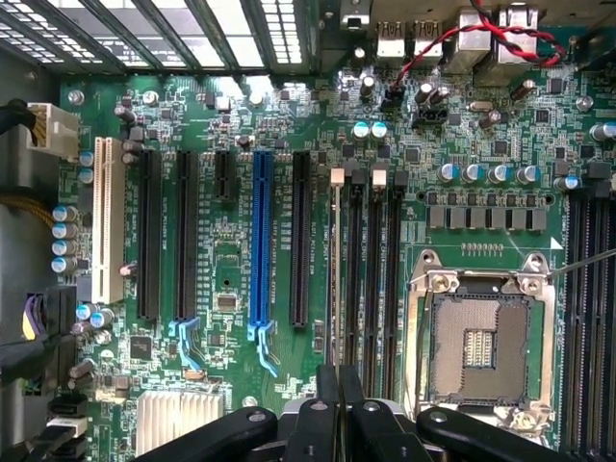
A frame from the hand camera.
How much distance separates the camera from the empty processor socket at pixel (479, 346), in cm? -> 19.8 cm
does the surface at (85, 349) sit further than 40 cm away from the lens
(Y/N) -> N
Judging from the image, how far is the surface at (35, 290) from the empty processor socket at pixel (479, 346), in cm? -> 23.8 cm
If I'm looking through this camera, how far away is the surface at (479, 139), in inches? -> 7.8 in
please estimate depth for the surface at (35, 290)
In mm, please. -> 200 mm
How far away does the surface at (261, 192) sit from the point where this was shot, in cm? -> 19.6 cm
